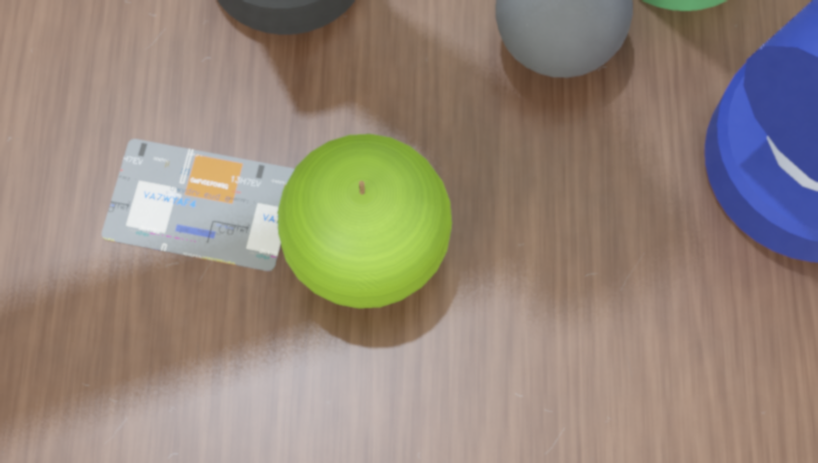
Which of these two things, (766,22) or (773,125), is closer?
(773,125)

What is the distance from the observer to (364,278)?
0.547 metres

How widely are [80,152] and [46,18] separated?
0.258ft

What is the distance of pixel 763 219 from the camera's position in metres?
0.588

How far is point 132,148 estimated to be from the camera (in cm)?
62.8

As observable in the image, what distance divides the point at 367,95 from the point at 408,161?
9.3 centimetres

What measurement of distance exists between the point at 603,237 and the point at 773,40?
0.144 meters

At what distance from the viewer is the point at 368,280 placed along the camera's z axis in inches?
21.57

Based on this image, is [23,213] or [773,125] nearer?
[773,125]

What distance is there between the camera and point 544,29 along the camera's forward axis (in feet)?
1.938

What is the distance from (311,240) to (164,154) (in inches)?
4.73

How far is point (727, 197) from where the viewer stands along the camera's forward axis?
604 millimetres

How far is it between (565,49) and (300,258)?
16.1cm

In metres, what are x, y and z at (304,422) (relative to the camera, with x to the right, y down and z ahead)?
(-0.048, 0.088, 0.583)

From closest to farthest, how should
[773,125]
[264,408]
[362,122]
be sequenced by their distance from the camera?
[773,125] → [264,408] → [362,122]

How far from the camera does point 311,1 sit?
0.621 metres

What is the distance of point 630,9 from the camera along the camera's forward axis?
604mm

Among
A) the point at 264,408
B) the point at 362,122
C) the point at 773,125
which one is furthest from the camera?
the point at 362,122

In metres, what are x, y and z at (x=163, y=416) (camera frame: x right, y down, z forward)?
(-0.113, 0.085, 0.584)

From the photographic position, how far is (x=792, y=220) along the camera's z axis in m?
0.580

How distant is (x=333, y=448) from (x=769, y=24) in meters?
0.311

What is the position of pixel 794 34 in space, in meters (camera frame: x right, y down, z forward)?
(0.152, -0.078, 0.500)

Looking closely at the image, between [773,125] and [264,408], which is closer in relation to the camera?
[773,125]
